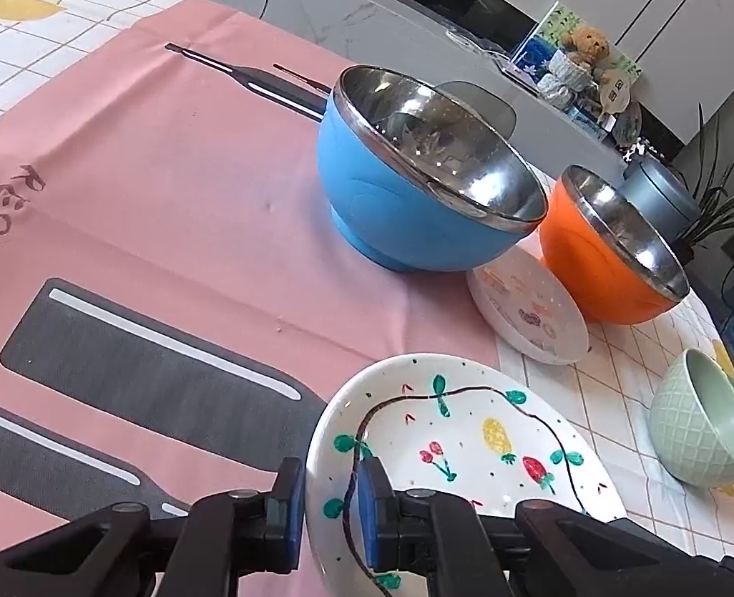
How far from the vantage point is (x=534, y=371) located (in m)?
0.282

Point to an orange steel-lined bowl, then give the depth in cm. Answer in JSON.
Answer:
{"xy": [607, 253], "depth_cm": 30.3}

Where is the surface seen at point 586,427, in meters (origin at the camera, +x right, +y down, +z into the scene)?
(0.124, 0.070, 0.276)

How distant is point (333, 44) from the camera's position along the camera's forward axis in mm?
1348

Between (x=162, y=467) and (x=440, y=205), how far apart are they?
0.144 metres

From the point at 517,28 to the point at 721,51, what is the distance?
755 millimetres

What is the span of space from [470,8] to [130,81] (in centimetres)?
152.7

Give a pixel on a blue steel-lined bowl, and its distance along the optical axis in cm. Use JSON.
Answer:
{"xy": [408, 188], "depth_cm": 21.5}

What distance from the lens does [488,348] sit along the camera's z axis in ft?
0.899

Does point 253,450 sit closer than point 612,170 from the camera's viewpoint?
Yes

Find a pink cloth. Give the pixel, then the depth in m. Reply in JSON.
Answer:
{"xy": [121, 210], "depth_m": 0.207}

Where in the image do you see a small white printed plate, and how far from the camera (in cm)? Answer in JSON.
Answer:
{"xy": [529, 311], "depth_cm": 31.7}

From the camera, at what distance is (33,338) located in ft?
0.492

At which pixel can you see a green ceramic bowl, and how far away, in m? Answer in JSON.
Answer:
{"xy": [699, 430], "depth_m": 0.257}

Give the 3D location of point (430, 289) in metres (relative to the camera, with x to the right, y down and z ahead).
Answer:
(0.033, -0.005, 0.281)

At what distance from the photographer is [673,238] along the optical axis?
55.28 inches

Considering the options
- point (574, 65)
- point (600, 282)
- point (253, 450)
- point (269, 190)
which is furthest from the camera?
point (574, 65)

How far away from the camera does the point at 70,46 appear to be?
0.908 ft

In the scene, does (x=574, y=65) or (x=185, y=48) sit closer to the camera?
(x=185, y=48)

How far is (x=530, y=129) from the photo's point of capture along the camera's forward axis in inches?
57.89

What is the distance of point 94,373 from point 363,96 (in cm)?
18.9

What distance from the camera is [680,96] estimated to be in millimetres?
1556
